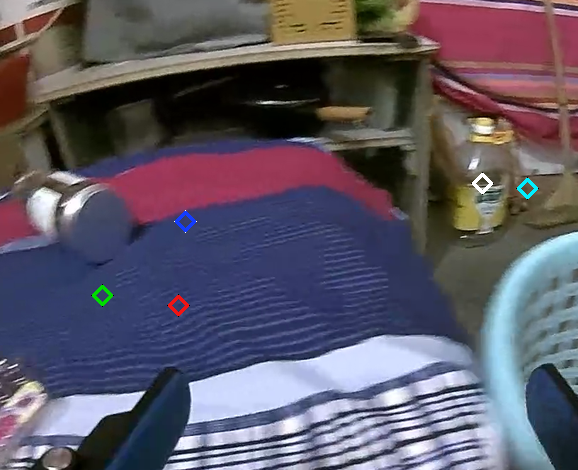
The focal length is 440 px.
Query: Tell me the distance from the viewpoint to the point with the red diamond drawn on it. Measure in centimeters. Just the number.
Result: 26.5
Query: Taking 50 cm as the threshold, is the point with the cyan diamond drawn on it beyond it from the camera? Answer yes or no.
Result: Yes
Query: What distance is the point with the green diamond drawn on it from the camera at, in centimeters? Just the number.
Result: 28.3
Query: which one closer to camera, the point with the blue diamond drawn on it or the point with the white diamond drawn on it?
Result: point with the blue diamond drawn on it
